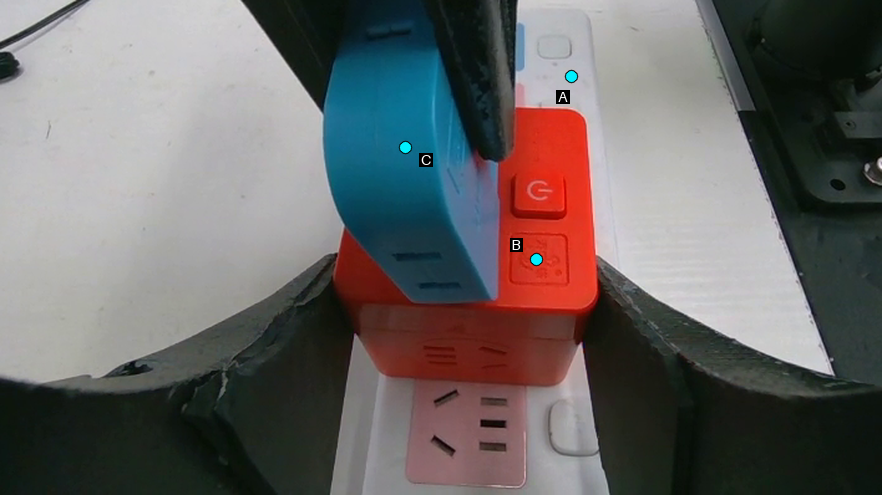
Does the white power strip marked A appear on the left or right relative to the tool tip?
Going by the photo, right.

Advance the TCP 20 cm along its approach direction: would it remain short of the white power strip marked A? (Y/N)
N

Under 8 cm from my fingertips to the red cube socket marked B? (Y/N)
Y

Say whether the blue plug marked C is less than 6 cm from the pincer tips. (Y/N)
N

